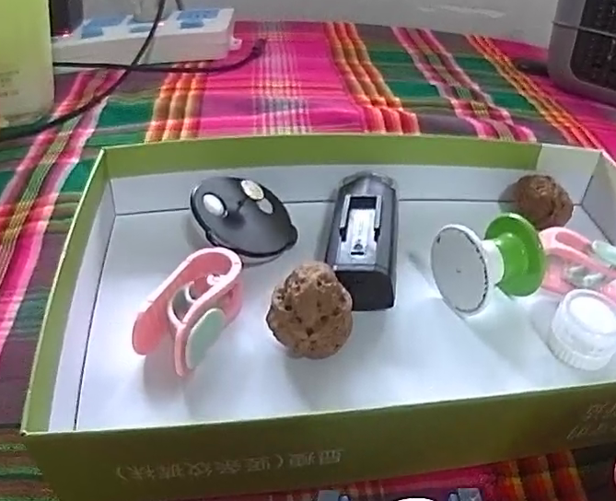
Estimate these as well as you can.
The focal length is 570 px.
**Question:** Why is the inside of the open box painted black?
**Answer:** It isn't black; the inside of the box is white.

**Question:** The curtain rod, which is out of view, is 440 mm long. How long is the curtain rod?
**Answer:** The curtain rod is 440 mm long.

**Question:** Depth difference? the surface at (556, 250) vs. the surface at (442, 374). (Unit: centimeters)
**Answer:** 2.8 cm

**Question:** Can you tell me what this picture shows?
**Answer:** A shallow green-edged box with a white inside sits on a colorful cloth, holding pink clips, brown textured lumps, a black lid-like disc, a dark oblong device, a green-and-white spool-shaped object and a clear cap.

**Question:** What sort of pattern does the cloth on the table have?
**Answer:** Multicolored stripes and plaid

